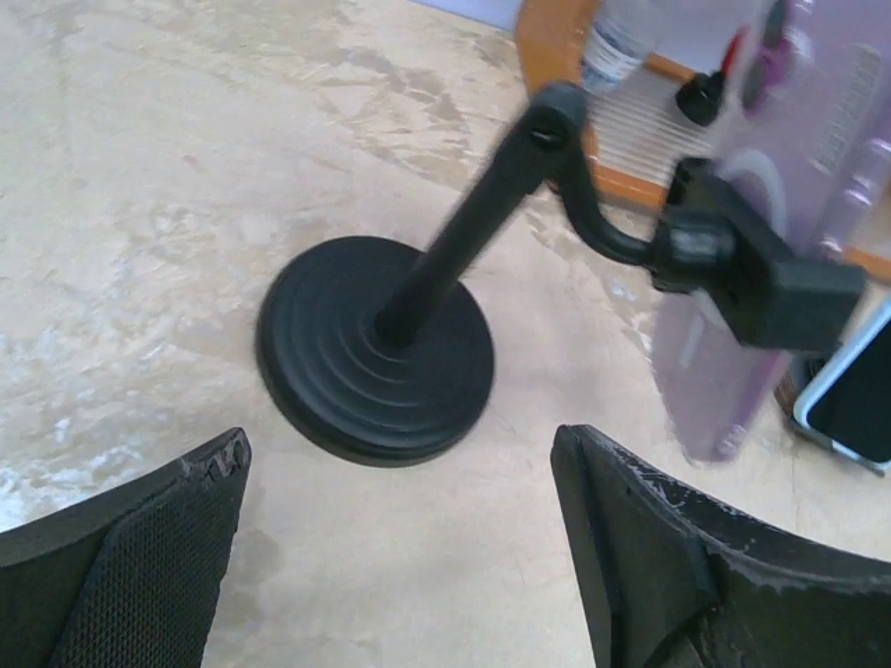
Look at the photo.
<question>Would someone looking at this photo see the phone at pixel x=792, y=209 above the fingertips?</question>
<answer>yes</answer>
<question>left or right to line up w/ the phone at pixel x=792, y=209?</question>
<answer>right</answer>
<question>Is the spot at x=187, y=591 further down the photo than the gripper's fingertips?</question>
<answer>yes</answer>
